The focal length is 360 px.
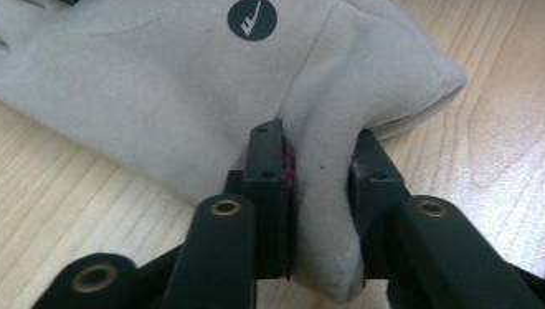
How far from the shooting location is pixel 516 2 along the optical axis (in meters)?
0.138

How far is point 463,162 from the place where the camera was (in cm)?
11.5

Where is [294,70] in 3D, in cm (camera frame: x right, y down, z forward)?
(0.7, -2.8, 11.8)

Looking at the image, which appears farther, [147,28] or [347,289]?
[147,28]

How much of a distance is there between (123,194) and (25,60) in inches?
2.80

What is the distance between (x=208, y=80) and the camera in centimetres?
12.3

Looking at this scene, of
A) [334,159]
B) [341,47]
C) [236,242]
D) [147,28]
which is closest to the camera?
[236,242]

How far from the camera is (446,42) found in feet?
0.441

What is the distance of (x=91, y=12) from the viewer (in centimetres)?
14.1

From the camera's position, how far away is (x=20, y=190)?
0.429 ft

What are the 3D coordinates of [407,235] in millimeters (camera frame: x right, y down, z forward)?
(25, 15, 67)

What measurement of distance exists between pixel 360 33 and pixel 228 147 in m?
0.055

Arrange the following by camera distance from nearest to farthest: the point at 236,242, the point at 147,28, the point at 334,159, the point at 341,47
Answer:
1. the point at 236,242
2. the point at 334,159
3. the point at 341,47
4. the point at 147,28

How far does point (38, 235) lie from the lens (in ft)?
0.403

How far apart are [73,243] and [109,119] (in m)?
0.043

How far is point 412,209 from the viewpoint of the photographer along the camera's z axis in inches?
2.81

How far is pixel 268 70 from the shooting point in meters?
0.119

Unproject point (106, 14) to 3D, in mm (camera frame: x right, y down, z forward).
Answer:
(-66, -56, 140)

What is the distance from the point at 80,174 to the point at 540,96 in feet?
0.540

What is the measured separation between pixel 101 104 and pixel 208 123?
4.1cm

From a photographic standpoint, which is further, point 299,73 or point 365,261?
point 299,73

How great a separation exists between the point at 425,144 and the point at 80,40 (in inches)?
5.23

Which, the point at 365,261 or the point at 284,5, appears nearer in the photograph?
the point at 365,261
